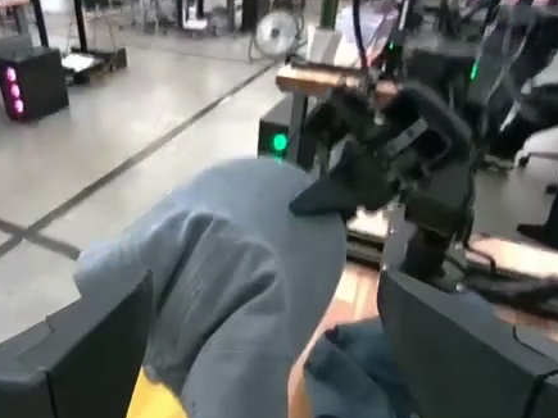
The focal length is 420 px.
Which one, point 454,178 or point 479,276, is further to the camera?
point 479,276

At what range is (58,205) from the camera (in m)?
2.188

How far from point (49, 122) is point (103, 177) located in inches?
41.84

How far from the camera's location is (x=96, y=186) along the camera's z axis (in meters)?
2.393

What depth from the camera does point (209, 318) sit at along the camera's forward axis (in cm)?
24.9

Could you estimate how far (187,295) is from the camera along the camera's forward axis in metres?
0.253

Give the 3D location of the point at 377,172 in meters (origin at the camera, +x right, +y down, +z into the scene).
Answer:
(0.077, -0.029, 0.341)

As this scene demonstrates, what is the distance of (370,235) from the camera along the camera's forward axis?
744mm

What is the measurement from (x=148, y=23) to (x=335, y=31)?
4697 millimetres

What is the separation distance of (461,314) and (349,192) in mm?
263

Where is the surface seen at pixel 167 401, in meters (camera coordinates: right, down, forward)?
(-0.127, 0.220, 0.456)

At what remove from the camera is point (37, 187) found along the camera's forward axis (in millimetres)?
2316

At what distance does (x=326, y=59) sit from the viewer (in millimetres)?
1853

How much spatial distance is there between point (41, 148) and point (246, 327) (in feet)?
9.918

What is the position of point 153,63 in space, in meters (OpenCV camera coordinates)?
(-1.449, -1.675, 4.679)

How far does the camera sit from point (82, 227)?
2.056 metres

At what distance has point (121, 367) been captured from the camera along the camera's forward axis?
0.079 meters

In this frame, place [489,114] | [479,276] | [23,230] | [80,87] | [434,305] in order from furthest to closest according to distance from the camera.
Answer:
[80,87] → [23,230] → [479,276] → [489,114] → [434,305]

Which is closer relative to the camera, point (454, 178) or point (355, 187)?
point (355, 187)

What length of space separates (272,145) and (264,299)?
6.635 ft

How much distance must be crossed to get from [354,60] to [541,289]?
1.454 m

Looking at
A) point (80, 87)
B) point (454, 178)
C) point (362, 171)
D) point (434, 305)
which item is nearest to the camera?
point (434, 305)

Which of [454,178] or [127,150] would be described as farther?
[127,150]
